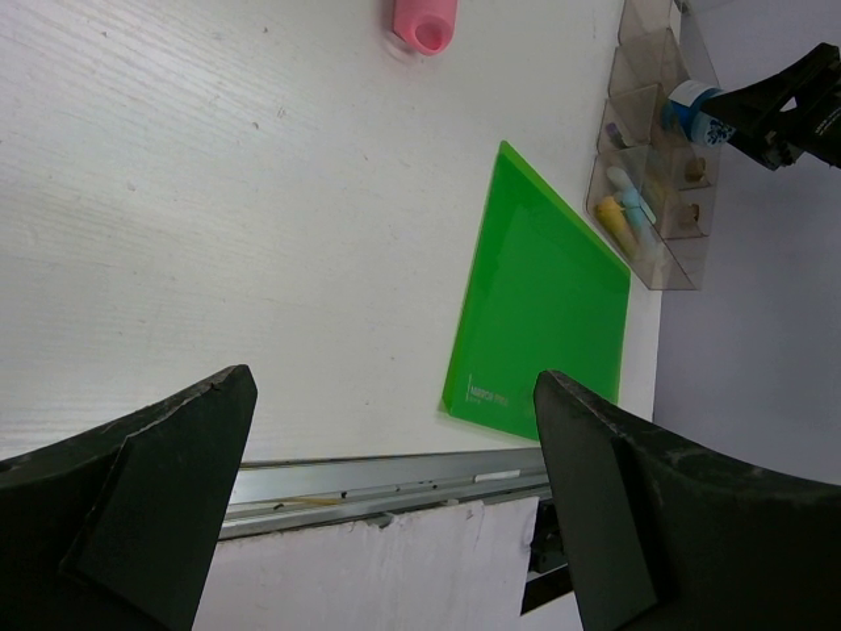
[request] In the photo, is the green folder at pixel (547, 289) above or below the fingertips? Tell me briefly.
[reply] The green folder at pixel (547, 289) appears above the fingertips in the photo.
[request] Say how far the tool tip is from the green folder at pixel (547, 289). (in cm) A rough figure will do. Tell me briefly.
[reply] My estimate: 39 cm.
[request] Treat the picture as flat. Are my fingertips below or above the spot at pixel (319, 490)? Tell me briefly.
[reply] The fingertips appear above the spot at pixel (319, 490) in the picture.
